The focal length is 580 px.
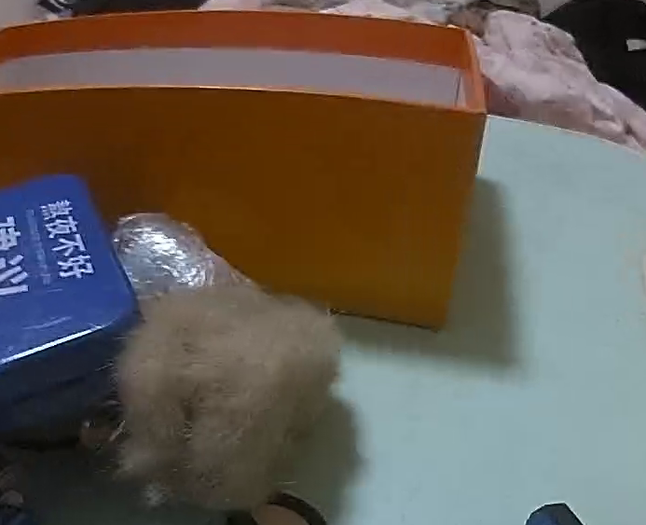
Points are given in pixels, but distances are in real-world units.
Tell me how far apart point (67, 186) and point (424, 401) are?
106 millimetres

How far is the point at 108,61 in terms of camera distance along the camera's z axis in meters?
0.27

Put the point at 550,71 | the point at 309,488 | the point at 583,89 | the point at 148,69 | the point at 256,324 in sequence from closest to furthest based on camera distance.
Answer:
the point at 256,324 → the point at 309,488 → the point at 148,69 → the point at 583,89 → the point at 550,71

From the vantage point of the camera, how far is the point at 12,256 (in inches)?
4.23

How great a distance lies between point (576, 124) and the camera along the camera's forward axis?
0.58 meters

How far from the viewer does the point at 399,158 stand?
13.8cm

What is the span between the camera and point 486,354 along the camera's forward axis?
0.16m

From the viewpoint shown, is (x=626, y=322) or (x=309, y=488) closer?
(x=309, y=488)

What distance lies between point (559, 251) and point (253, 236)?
127mm

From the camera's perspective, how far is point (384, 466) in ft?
0.42

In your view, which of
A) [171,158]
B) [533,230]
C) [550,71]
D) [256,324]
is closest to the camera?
[256,324]

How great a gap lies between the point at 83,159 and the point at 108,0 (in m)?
1.32

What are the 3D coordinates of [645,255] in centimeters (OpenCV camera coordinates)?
(13.8, -0.7, 21.8)

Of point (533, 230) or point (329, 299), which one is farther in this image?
point (533, 230)

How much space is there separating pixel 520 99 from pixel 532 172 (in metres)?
0.34

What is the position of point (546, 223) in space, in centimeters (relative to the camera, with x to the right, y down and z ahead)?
(9.6, -1.9, 23.4)

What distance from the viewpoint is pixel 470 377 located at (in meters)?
0.15

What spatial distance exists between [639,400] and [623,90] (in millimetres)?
1010

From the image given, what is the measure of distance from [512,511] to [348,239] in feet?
0.27

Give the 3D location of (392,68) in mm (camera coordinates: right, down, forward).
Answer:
(32, -88, 248)

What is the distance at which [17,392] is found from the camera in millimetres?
91

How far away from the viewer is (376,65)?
0.25m

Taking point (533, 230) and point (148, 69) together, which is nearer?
point (533, 230)
